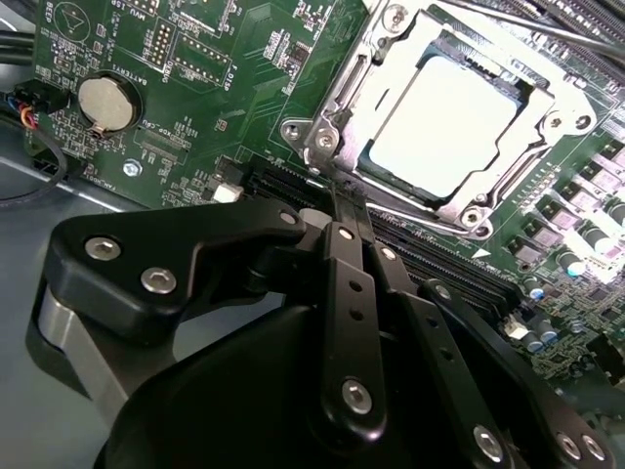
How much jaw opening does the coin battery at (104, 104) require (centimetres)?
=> 2.3 cm
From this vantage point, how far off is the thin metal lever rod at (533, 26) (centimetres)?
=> 12.6 cm
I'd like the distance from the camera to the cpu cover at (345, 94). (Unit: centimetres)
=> 13.7 cm
